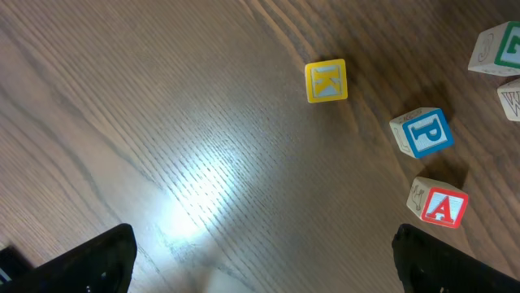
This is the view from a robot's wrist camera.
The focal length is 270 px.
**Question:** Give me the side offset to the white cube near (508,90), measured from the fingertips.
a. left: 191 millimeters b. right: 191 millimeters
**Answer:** b. right: 191 millimeters

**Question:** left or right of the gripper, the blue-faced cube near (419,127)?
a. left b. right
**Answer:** b. right

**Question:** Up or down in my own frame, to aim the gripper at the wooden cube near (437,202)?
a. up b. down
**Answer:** b. down

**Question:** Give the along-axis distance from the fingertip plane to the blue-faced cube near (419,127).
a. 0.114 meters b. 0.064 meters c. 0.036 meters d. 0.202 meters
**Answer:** a. 0.114 meters

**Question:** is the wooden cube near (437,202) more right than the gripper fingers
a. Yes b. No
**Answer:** a. Yes

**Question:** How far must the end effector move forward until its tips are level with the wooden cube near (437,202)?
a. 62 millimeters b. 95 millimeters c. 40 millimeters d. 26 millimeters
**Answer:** b. 95 millimeters

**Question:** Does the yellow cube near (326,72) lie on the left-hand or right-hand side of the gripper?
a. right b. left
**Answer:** a. right

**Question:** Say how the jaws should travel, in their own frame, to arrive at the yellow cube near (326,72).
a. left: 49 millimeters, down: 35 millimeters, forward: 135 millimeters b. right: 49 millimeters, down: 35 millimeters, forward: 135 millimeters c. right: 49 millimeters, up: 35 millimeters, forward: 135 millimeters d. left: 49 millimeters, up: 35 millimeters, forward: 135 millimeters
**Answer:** c. right: 49 millimeters, up: 35 millimeters, forward: 135 millimeters

